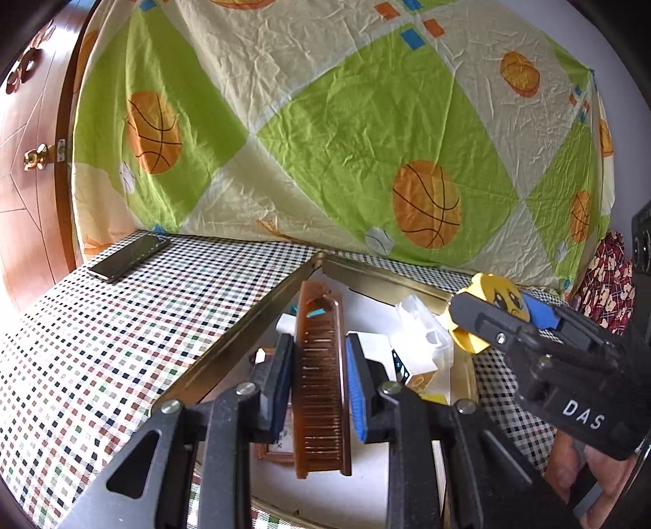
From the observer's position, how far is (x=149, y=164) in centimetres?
32.9

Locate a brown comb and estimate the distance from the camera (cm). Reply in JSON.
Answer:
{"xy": [322, 379], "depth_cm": 10.5}

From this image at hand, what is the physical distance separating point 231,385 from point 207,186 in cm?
34.3

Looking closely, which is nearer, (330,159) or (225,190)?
(330,159)

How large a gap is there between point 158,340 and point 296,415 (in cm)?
18.7

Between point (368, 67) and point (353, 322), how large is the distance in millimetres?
385

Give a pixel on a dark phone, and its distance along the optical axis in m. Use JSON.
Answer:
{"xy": [129, 258], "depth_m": 0.315}

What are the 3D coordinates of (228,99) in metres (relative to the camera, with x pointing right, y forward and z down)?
(-0.146, 0.310, -0.293)

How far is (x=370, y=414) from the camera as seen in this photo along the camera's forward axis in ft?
0.227

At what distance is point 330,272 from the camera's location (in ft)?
1.109

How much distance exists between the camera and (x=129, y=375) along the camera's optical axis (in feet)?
0.526

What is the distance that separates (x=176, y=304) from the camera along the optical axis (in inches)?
10.24

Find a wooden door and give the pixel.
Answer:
(29, 163)

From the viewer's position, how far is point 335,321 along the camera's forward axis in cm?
12.2

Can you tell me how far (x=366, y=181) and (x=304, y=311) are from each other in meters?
0.321

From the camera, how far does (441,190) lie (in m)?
0.384

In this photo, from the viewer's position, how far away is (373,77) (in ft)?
0.953

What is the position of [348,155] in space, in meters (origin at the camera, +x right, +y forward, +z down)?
(0.047, 0.359, -0.195)

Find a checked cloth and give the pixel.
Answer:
(102, 346)

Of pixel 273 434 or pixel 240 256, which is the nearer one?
pixel 273 434

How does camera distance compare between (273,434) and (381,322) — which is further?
(381,322)
